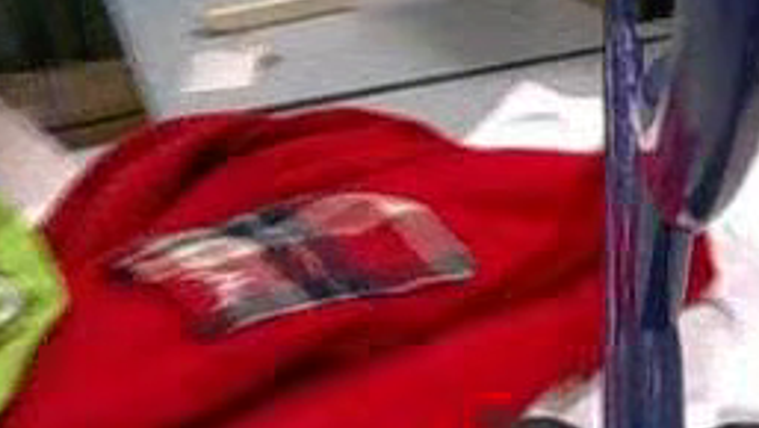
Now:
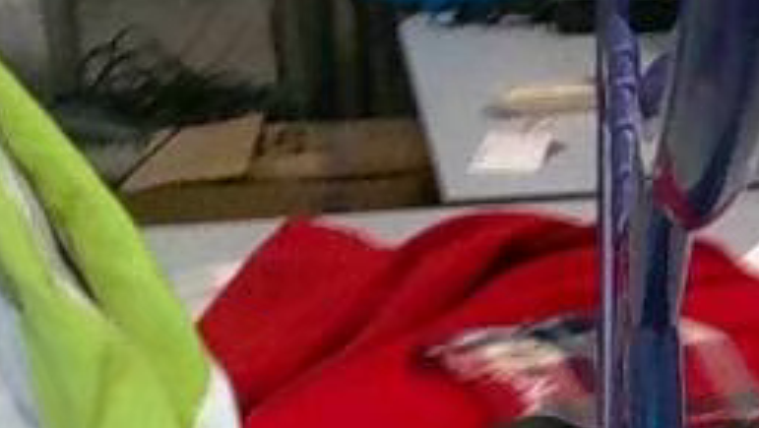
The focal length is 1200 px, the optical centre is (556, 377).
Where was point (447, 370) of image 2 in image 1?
[135, 277]
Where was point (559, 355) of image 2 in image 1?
[254, 247]
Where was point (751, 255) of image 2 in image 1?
[476, 135]
